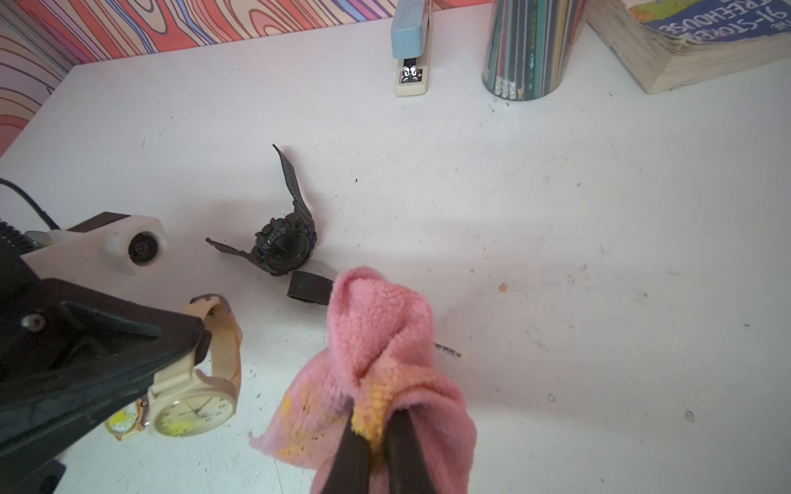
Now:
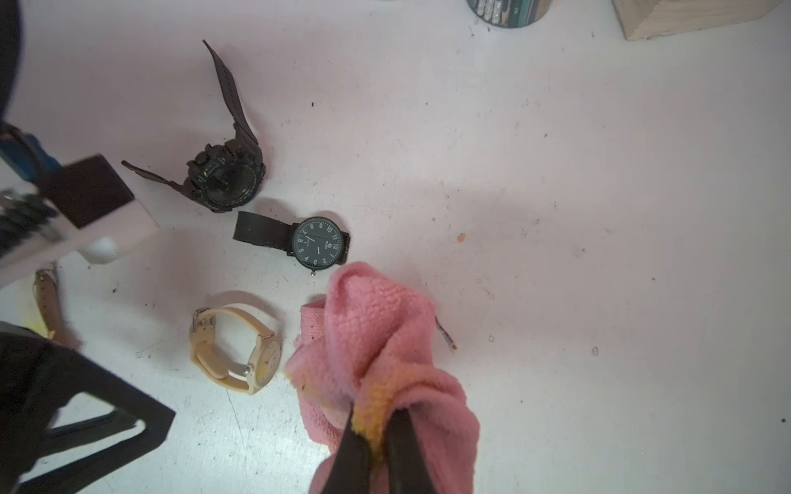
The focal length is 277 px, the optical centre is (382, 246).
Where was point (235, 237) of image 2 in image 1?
[289, 294]
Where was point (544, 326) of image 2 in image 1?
[613, 383]
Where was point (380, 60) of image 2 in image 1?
[413, 140]
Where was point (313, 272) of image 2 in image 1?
hidden
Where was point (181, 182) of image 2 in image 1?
[249, 250]
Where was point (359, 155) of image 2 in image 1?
[398, 218]
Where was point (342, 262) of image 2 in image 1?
hidden
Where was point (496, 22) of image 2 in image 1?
[513, 98]
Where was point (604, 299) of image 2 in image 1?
[686, 350]
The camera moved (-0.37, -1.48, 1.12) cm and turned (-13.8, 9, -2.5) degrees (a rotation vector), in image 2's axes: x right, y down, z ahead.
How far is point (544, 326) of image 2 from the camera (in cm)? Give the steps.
Match in image 1: (613, 383)
Lens distortion: small, but non-square pixels can throw off triangulation
Depth by eye ≈ 21.3 cm
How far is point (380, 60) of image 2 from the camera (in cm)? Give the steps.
Match in image 1: (413, 140)
Lens distortion: small, but non-square pixels can throw off triangulation
Depth by eye ≈ 26.2 cm
